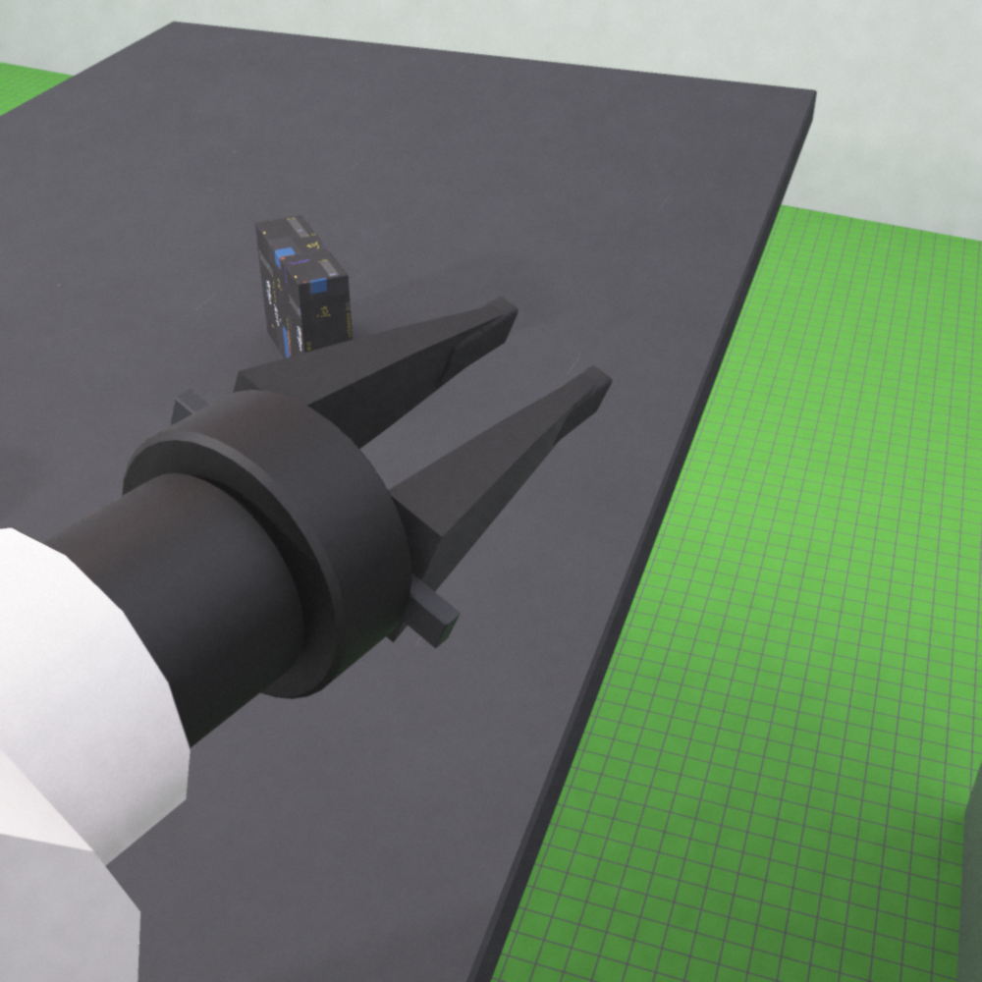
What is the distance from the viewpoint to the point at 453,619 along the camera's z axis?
0.310 metres

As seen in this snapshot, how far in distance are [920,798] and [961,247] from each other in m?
1.662

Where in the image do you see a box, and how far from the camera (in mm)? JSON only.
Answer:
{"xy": [301, 288], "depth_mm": 686}

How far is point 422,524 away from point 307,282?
1.333 feet

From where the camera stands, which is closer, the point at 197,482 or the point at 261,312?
the point at 197,482

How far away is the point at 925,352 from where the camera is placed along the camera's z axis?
8.224ft

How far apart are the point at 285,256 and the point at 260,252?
0.156 ft

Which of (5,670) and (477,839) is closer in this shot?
(5,670)

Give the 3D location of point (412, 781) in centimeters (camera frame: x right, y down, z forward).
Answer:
(-3.0, 11.3, 50.1)

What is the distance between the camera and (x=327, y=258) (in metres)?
0.707

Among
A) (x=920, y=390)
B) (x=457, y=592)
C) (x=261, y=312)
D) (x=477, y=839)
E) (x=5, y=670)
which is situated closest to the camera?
(x=5, y=670)

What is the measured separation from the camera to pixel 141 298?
82.5 cm

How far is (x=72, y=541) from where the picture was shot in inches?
10.49

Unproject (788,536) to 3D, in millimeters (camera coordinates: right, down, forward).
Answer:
(470, 72, 2035)

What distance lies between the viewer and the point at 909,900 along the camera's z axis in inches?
58.51

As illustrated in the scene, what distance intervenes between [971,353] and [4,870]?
2543 millimetres

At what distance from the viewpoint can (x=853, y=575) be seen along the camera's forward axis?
195.7 centimetres

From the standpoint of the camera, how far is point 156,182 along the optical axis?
97.7 cm
